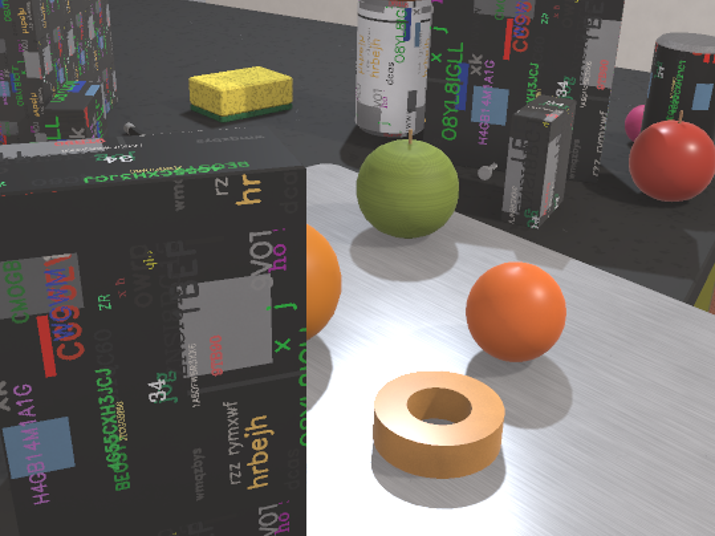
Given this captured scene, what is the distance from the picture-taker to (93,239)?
255mm

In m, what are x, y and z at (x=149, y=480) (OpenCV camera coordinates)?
(-0.067, 0.069, 0.296)

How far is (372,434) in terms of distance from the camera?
1.461 feet

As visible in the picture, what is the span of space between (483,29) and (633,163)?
0.170 m

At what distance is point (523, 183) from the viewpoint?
2.229ft

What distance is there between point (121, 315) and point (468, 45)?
56.5cm

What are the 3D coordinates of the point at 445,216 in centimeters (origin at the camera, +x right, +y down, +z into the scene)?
(6.3, -3.7, 64.0)

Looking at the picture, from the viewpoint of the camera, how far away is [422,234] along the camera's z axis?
645 millimetres

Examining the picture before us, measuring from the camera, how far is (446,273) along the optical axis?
611 millimetres

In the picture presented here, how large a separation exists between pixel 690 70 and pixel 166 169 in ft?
1.985

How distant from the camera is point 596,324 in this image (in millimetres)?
551

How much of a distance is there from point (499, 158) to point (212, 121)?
0.978 ft

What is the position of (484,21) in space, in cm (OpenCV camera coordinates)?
(10.8, -20.8, 75.6)

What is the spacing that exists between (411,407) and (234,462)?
0.159 metres

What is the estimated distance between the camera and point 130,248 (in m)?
0.260

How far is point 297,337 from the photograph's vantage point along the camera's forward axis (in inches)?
11.51

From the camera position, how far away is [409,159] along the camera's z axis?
62.5 cm
